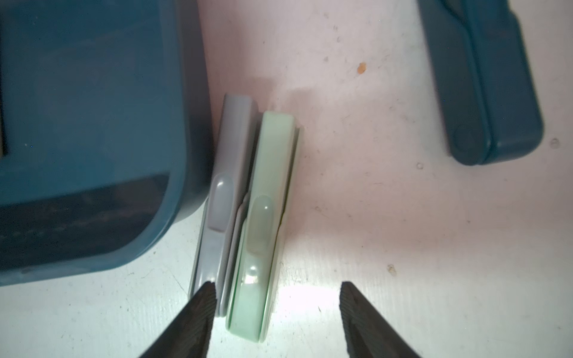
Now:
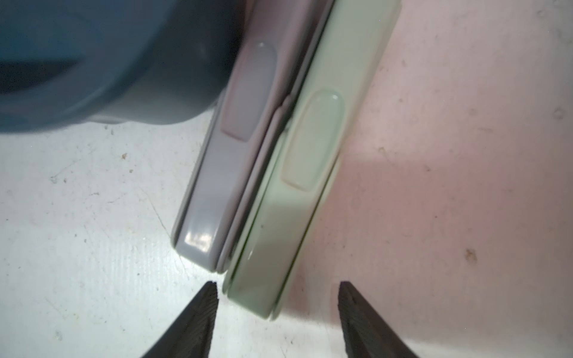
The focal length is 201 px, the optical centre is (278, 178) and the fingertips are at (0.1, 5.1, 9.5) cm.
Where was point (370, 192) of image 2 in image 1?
[316, 238]
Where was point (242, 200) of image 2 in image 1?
[228, 265]
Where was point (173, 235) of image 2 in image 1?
[189, 296]
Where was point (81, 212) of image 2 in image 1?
[122, 289]
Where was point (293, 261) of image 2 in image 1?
[265, 300]
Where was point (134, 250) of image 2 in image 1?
[164, 310]
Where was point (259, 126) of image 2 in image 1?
[229, 221]
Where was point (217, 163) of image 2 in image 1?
[209, 247]
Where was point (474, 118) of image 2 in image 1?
[369, 178]
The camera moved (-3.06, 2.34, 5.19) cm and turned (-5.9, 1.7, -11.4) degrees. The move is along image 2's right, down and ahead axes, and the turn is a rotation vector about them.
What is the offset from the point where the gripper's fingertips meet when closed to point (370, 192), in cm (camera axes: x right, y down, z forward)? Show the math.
Same point in image 1: (316, 238)
Lens distortion: small
Without the rotation = (316, 238) rotated by (5.9, -1.7, 11.4) degrees = (299, 221)
Disparity in x = 299 − 370 = -71 px
Pixels from centre = 299 − 278 = 21 px
Depth = (focal length × move right − pixels from centre × move ahead) ÷ disparity = (201 × (-3.06) − 21 × 5.19) ÷ (-71) = (-615.06 − 108.99) ÷ (-71) = -724.05 ÷ (-71) = 10.2 cm
Right of the camera = (x − centre x) × depth ÷ focal length = (370 − 278) × 10.2 ÷ 201 = 4.7 cm
Down from the camera = (y − centre y) × depth ÷ focal length = (192 − 178) × 10.2 ÷ 201 = 0.7 cm
Offset = (right, down, depth) − fingertips = (4.7, 0.7, 10.2) − (0.1, 5.1, 9.5) = (4.6, -4.4, 0.7) cm
Between the fingers? no
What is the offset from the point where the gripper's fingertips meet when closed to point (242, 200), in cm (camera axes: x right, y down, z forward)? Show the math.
Same point in image 1: (228, 265)
Lens distortion: small
Without the rotation = (228, 265) rotated by (5.9, -1.7, 11.4) degrees = (210, 230)
Disparity in x = 210 − 242 = -32 px
Pixels from centre = 210 − 278 = -68 px
Depth = (focal length × move right − pixels from centre × move ahead) ÷ disparity = (201 × (-3.06) − (-68) × 5.19) ÷ (-32) = (-615.06 − (-352.92)) ÷ (-32) = -262.14 ÷ (-32) = 8.2 cm
Right of the camera = (x − centre x) × depth ÷ focal length = (242 − 278) × 8.2 ÷ 201 = -1.5 cm
Down from the camera = (y − centre y) × depth ÷ focal length = (200 − 178) × 8.2 ÷ 201 = 0.9 cm
Offset = (right, down, depth) − fingertips = (-1.5, 0.9, 8.2) − (0.1, 5.1, 9.5) = (-1.6, -4.2, -1.3) cm
Between the fingers? no
